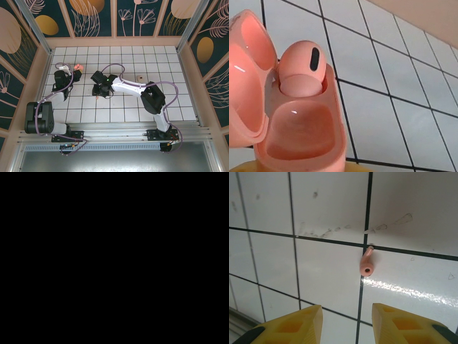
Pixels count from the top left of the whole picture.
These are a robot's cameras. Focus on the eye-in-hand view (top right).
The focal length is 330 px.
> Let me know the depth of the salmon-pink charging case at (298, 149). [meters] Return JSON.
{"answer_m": 0.078}
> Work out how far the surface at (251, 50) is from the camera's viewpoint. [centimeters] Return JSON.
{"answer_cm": 9.8}
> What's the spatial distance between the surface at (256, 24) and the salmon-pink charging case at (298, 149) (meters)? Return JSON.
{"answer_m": 0.047}
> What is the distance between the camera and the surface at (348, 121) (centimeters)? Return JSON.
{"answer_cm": 37.6}
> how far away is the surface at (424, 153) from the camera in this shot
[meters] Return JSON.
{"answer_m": 0.456}
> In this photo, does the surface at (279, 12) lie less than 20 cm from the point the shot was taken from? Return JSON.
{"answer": false}
